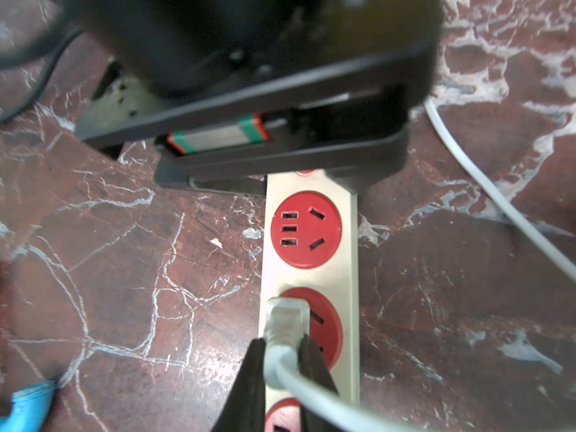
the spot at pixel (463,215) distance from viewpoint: 14.1 cm.
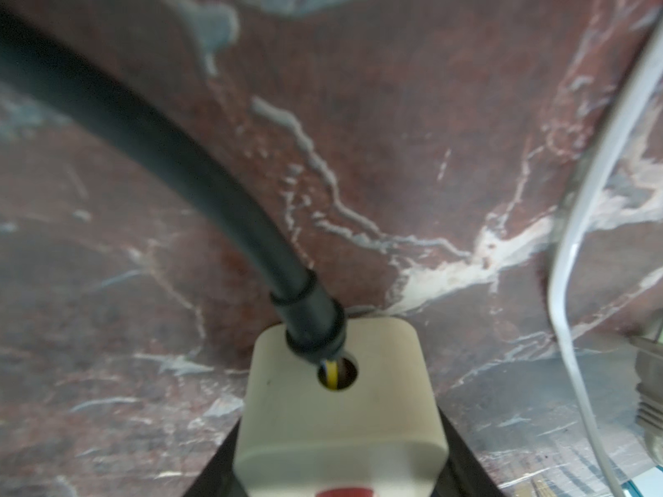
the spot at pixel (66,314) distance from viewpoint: 6.4 cm.
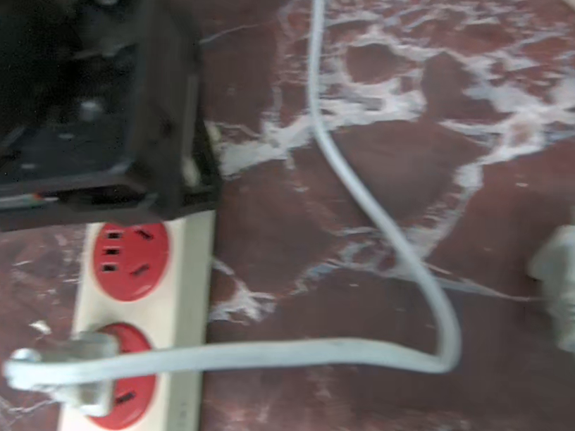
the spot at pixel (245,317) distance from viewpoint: 20.8 cm.
